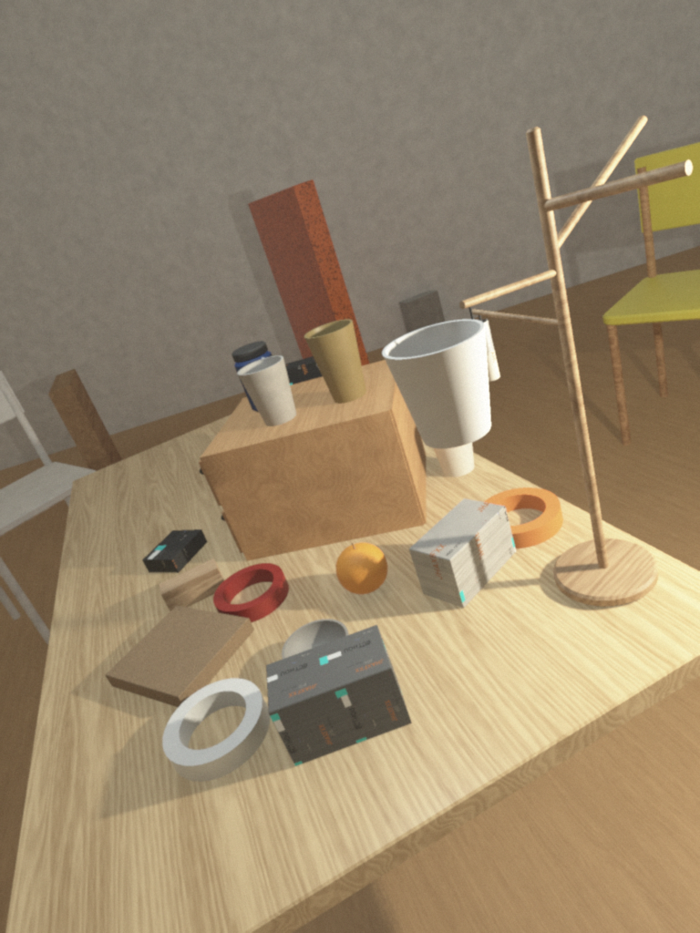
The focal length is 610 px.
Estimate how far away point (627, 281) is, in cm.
379.5
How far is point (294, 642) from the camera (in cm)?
73.5
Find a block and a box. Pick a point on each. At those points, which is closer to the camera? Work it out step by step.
Block: pixel (191, 585), depth ≈ 90.5 cm
Box: pixel (180, 654), depth ≈ 77.9 cm
Compare the depths: 77.9 < 90.5
Answer: box
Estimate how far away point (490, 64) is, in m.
3.540
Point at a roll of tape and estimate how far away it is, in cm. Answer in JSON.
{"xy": [536, 502], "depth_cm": 85.2}
